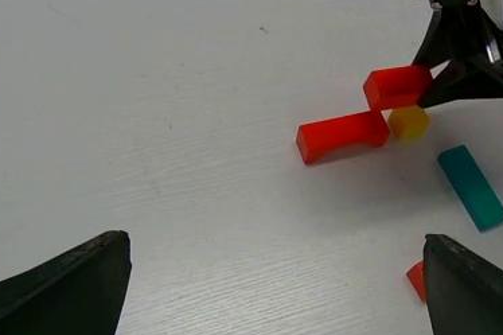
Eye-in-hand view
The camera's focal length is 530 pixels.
Suppose the teal bar were carried across to the other side of the gripper. Would the gripper then be to the right of it, as the camera sees it? yes
If this image were a map with north pointing down, which of the yellow block at (408,123) or the teal bar would lie further north? the teal bar
Camera's view: is leftward or rightward the way to push the red block at (319,139) so it ends up touching the teal bar? rightward
After turning this image a quarter turn counterclockwise, is the yellow block at (408,123) above or below the red block at (319,139)? above
If the camera were rotated 180 degrees about its viewing axis, would the yellow block at (408,123) appear to the left of the gripper? yes
